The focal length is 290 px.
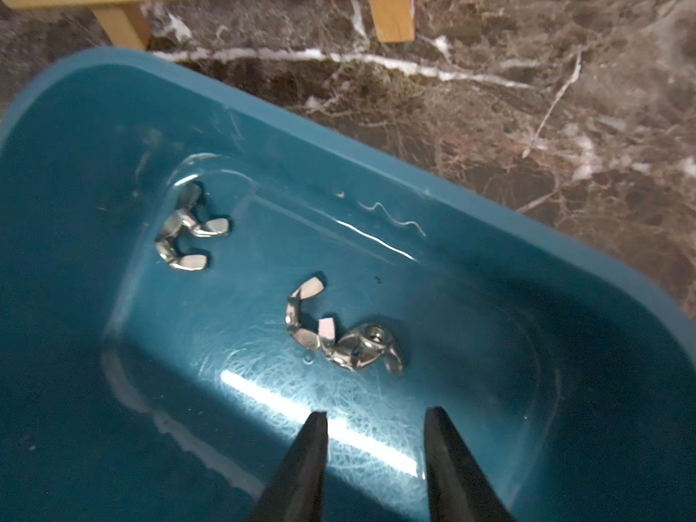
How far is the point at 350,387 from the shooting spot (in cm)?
14.4

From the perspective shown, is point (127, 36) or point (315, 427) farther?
point (127, 36)

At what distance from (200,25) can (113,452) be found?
216 mm

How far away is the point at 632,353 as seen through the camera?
0.077 metres

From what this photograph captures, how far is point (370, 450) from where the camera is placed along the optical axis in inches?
5.54

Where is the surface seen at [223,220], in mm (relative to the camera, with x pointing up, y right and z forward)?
(20, -65, 161)

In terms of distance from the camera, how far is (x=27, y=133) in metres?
0.117

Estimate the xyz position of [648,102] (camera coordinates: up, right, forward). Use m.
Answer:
(0.068, 0.137, 0.122)

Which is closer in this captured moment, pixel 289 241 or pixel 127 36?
pixel 289 241

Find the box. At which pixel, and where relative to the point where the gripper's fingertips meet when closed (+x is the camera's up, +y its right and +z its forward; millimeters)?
(499, 407), offset (-11, 61, 33)

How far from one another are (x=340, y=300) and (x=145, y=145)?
11.4cm

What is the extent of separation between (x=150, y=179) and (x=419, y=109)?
5.57 inches

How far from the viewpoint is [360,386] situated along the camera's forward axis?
0.143 meters

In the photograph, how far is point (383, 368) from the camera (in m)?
0.141

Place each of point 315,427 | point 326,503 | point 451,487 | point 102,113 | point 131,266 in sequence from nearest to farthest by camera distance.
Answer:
point 451,487
point 315,427
point 102,113
point 326,503
point 131,266

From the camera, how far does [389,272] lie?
143mm

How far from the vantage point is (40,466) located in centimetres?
13.1

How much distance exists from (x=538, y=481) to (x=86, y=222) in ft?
0.750
